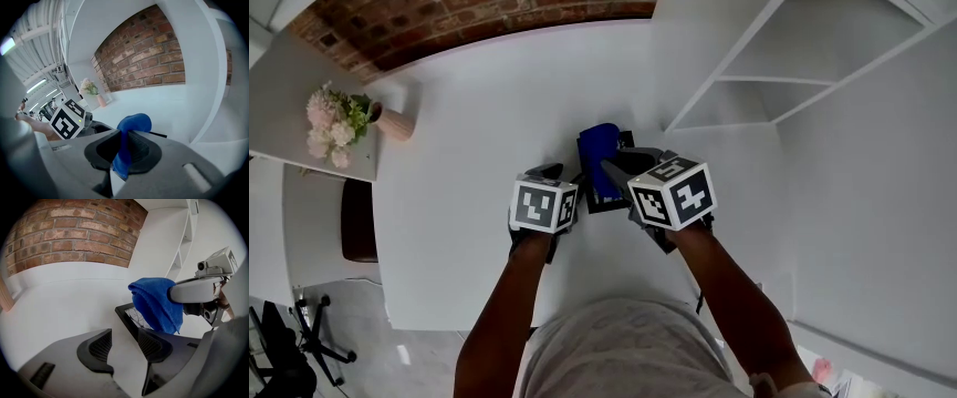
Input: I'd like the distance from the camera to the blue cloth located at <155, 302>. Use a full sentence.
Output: From where the picture was taken, the blue cloth located at <155, 302> is about 8.0 cm away.
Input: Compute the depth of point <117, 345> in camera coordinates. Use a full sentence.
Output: Relative to the camera, point <117, 345> sits at a depth of 9.1 cm.
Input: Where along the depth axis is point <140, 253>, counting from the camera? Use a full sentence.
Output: Point <140, 253> has a depth from the camera of 25.7 cm.
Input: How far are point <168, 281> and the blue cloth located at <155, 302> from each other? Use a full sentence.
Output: The 3D distance between point <168, 281> and the blue cloth located at <155, 302> comes to 4.4 cm.
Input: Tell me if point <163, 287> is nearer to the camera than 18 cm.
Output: yes
